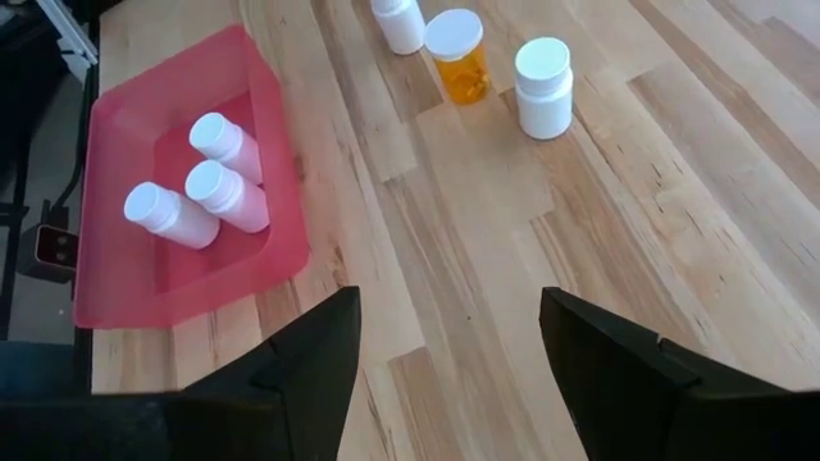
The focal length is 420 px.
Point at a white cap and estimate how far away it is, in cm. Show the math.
Location: (454, 33)
Endpoints: (426, 35), (482, 35)
Size in the image = 482 - 426 = 56 px
True size: about 4.4 cm
Distance from the camera = focal length * true size / size in the image = 420 * 4.4 / 56 = 33.0 cm
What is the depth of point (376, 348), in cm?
31.4
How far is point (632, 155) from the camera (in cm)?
30.6
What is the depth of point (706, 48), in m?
0.318
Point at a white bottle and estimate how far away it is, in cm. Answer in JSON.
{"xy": [160, 210], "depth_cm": 34.1}
